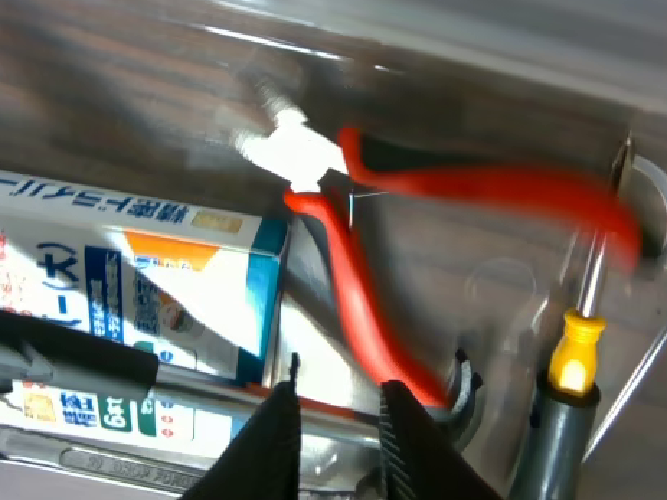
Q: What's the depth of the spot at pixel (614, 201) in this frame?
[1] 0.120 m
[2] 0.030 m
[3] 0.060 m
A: [1]
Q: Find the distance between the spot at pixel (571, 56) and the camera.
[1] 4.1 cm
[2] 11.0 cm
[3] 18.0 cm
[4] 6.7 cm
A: [2]
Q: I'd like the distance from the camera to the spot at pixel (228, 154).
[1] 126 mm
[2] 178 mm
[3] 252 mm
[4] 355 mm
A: [1]
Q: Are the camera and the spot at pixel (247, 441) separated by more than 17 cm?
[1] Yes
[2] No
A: [2]
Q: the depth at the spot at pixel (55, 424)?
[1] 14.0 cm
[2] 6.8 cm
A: [1]
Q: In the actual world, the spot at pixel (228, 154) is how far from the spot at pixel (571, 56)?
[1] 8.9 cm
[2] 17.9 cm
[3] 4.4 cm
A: [1]
